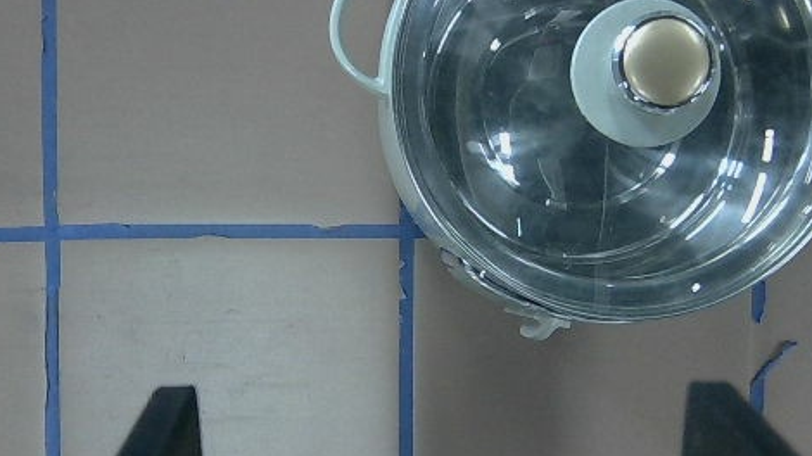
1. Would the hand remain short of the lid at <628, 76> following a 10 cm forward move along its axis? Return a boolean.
True
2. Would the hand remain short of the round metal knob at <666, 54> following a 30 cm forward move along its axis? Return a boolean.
False
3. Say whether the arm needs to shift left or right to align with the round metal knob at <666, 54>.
Right
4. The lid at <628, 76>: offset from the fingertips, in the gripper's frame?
Right 8.9 cm / up 5.6 cm / forward 20.6 cm
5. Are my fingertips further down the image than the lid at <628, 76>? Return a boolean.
True
